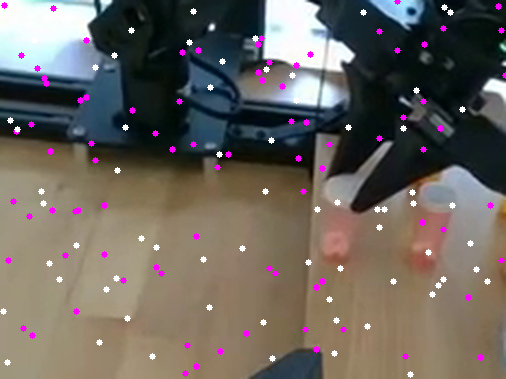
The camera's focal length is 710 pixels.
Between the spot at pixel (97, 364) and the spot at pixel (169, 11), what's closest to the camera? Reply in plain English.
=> The spot at pixel (97, 364), by the look of it.
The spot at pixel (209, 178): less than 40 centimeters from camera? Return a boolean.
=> false
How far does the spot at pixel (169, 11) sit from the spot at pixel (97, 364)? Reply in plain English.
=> approx 26.0 centimeters
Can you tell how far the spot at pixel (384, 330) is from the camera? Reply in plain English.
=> Its depth is about 45.3 centimeters.
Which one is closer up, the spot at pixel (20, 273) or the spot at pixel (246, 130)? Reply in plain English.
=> The spot at pixel (20, 273) is closer to the camera.
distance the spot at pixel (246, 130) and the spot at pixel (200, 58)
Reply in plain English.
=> Straight line: 11.2 centimeters.
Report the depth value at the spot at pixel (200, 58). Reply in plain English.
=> 72.6 centimeters or so.
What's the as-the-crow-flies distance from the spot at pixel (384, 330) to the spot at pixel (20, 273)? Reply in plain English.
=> Roughly 26.5 centimeters.
